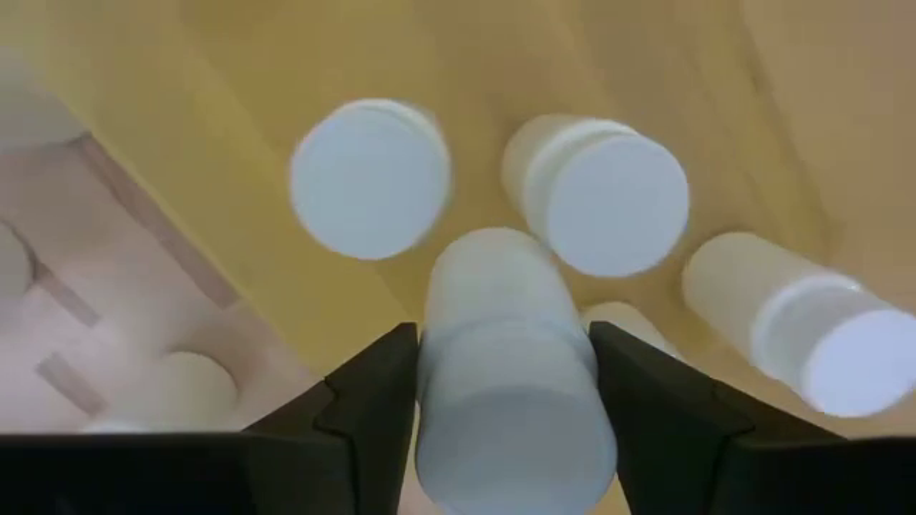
**Question:** How far apart are the jaw tips and the bottle at (x=503, y=356) in inches? Roughly is fine. Answer in JSON.
**Answer:** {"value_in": 1}

